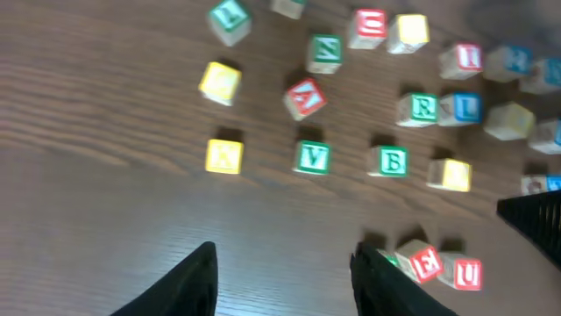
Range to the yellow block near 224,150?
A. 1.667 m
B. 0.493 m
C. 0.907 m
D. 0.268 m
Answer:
D
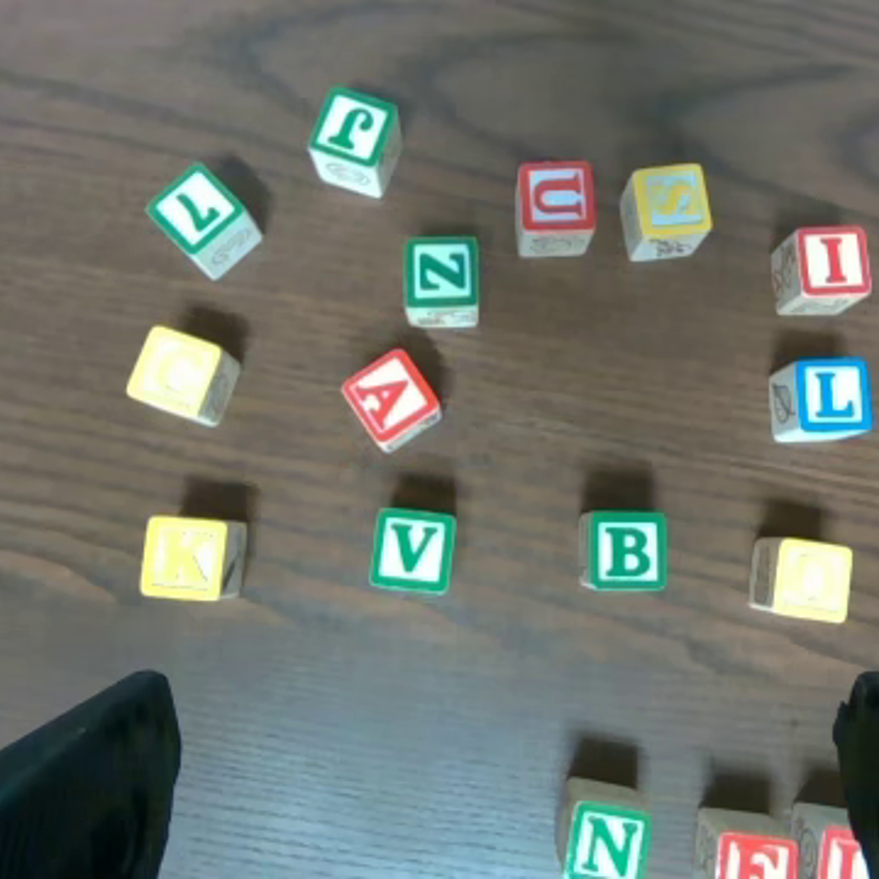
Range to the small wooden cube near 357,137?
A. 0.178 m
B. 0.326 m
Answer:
B
